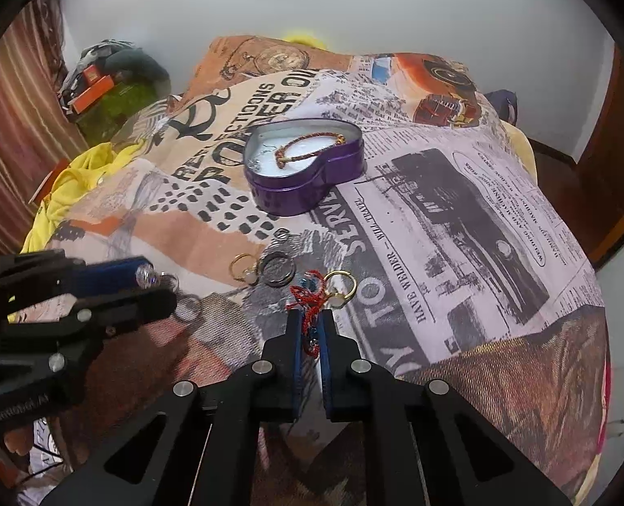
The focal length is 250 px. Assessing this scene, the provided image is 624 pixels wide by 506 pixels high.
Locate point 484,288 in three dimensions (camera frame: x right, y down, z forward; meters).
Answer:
(0.101, 0.020, 0.120)

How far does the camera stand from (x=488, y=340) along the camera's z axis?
102 mm

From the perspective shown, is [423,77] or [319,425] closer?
[319,425]

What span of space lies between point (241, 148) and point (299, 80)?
16.7 centimetres

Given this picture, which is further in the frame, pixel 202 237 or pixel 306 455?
pixel 202 237

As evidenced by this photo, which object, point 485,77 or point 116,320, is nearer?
point 116,320

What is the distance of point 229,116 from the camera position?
0.280 meters

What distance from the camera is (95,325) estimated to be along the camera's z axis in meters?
0.070

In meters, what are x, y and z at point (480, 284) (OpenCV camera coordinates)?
(0.098, 0.018, 0.122)

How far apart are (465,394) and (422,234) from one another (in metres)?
0.099

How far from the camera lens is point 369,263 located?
142 mm

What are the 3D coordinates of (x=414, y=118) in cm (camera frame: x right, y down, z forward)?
(13.5, -17.5, 27.5)

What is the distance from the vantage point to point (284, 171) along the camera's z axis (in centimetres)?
17.5

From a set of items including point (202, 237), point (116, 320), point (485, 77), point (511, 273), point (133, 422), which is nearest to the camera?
point (133, 422)

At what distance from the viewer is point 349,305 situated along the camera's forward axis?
0.131 metres

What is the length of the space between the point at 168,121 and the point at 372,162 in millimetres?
280

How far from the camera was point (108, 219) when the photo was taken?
0.155 metres

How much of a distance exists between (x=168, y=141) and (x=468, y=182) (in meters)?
0.317

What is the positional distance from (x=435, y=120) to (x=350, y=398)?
347 mm

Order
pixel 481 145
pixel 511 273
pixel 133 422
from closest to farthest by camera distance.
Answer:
pixel 133 422 < pixel 511 273 < pixel 481 145

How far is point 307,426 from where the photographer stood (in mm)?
91

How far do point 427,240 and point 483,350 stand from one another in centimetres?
7.6

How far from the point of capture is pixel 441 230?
0.150m
